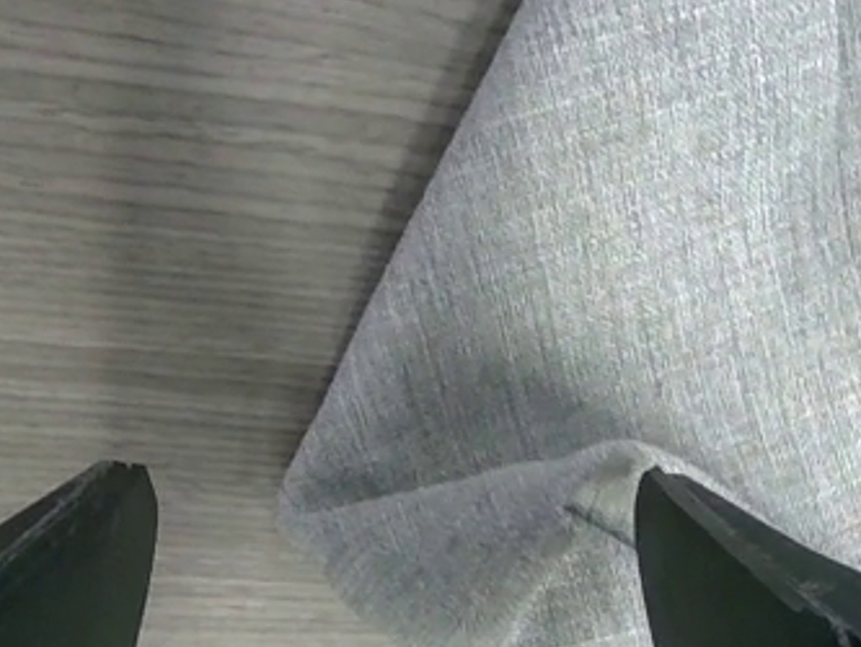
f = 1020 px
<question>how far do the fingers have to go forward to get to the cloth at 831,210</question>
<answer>Estimated 7.4 centimetres.</answer>
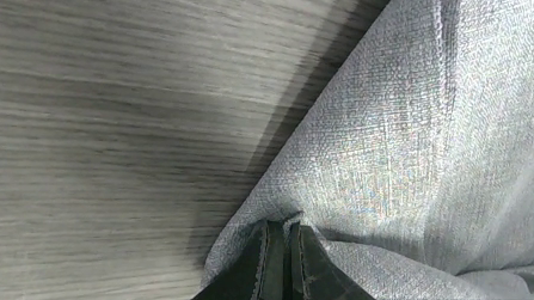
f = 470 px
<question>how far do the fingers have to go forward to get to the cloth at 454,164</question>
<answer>Estimated 3.8 centimetres.</answer>
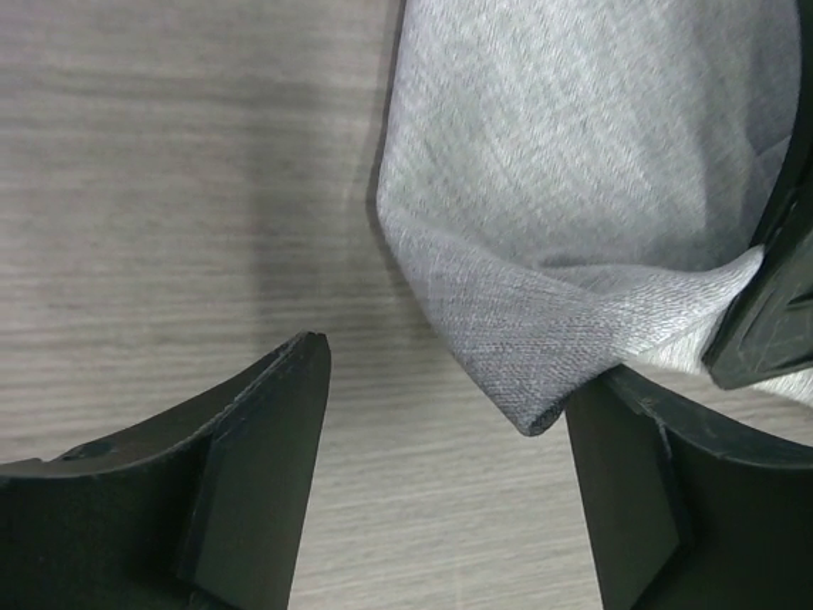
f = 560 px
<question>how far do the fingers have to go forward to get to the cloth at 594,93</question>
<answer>Estimated 7.7 centimetres.</answer>
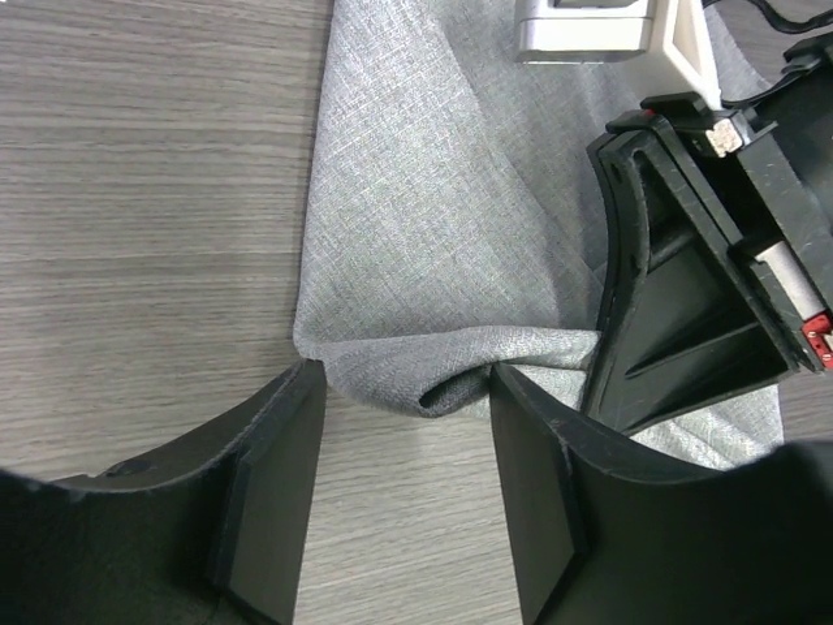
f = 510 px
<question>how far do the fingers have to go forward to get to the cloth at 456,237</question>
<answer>Estimated 8.1 centimetres.</answer>
